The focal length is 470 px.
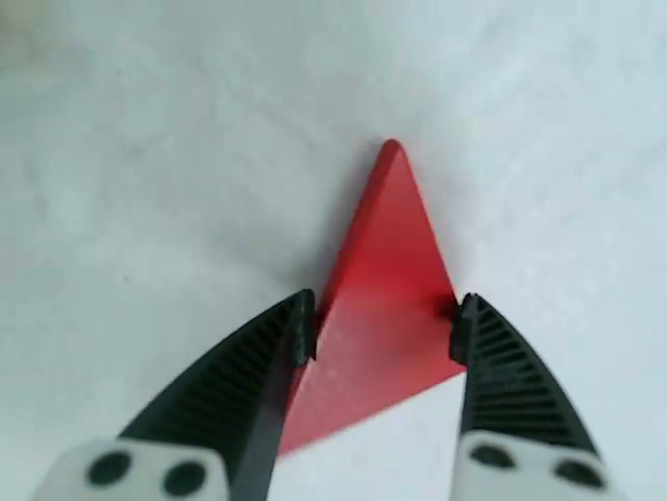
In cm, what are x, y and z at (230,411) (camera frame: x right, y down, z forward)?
(-1.9, 3.3, 9.2)

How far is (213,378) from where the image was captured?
0.325 feet

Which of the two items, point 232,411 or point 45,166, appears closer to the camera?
point 232,411

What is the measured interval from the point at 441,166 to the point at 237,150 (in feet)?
0.173

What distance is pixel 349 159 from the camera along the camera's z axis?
0.402 feet

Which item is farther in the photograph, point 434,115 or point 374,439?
point 374,439

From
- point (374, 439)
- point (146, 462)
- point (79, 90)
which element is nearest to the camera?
point (146, 462)

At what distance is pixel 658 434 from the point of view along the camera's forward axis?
0.172 m

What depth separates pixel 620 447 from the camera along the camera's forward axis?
0.173 m

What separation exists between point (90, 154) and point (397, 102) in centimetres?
7.8

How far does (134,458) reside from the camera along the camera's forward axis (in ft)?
0.251

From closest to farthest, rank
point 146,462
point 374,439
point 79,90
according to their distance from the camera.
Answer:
1. point 146,462
2. point 79,90
3. point 374,439

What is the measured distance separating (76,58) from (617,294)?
0.159 metres

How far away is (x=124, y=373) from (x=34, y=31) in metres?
0.094

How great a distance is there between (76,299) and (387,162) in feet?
0.309

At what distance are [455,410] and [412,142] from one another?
0.305 ft

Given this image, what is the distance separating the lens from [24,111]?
0.113 meters

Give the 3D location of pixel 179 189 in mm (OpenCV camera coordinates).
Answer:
(-38, -14, 123)

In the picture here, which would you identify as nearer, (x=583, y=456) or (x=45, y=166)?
(x=583, y=456)

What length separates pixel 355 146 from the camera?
121 millimetres

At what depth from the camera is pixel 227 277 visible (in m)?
0.134

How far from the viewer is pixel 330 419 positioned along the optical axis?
0.144 metres

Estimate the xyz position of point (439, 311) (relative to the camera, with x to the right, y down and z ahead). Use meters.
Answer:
(0.031, 0.019, 0.131)
